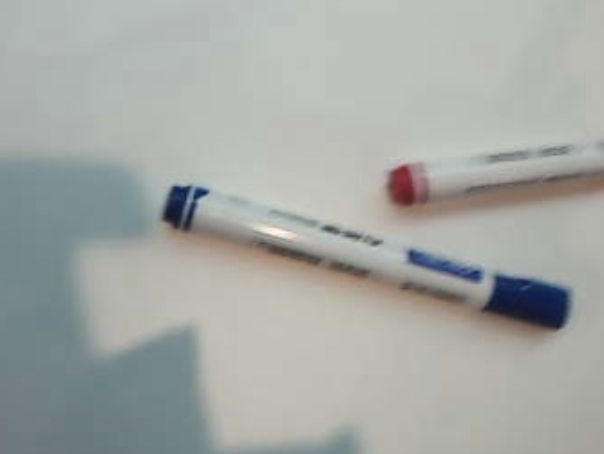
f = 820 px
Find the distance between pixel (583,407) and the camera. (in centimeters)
29.5 cm
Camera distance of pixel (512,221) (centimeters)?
30.1 cm
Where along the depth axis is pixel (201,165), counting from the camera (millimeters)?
285 mm
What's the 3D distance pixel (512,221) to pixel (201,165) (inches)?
4.5 in
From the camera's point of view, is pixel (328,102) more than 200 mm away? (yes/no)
Yes
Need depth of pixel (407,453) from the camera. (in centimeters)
28.4 cm
